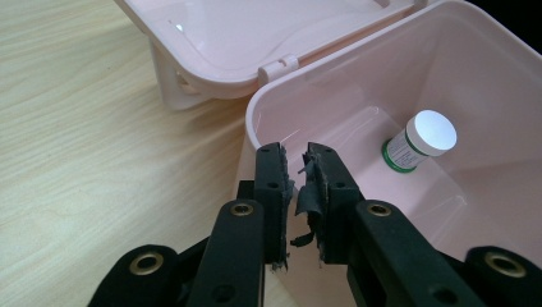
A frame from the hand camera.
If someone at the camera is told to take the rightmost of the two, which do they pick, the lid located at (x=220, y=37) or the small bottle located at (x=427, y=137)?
the small bottle
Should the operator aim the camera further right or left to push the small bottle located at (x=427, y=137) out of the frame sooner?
left
